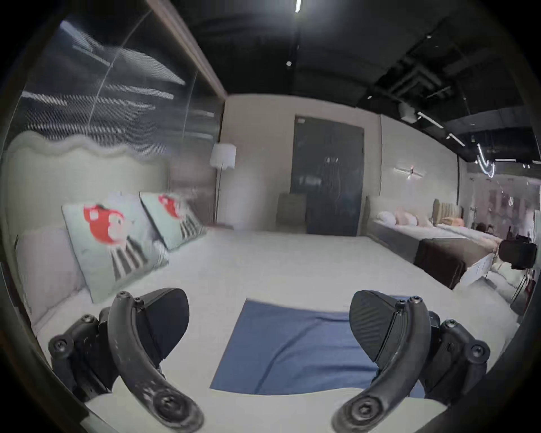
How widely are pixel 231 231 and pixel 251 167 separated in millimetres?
1789

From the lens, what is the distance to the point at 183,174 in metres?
1.71

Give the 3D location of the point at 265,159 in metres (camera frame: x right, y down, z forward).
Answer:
(-0.097, -1.008, 2.758)

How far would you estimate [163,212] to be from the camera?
0.83m

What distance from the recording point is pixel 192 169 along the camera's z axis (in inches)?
75.19

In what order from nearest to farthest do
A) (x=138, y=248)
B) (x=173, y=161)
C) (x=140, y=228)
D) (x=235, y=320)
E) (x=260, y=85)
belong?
(x=235, y=320)
(x=138, y=248)
(x=140, y=228)
(x=173, y=161)
(x=260, y=85)

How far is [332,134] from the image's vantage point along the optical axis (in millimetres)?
2658

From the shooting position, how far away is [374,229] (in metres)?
2.50

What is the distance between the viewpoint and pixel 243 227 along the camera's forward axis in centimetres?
291.4

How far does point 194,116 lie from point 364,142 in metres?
3.05

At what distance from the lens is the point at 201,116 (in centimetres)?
190.3

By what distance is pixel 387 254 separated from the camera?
36.68 inches

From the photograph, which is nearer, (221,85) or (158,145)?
(158,145)

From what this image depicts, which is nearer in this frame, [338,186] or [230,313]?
[230,313]

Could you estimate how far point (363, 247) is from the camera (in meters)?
1.08

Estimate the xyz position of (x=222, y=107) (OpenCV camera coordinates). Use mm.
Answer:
(-943, -2107, 2545)

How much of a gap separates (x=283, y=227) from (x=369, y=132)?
2730 millimetres

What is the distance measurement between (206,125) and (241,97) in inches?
43.75

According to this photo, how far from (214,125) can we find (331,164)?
222.8cm

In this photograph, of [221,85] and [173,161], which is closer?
[173,161]

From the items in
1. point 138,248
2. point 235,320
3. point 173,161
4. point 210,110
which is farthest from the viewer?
point 210,110

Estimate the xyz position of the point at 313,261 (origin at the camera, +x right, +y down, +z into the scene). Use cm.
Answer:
(23.3, 24.7, 83.1)

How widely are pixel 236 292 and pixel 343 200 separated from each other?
2850 mm
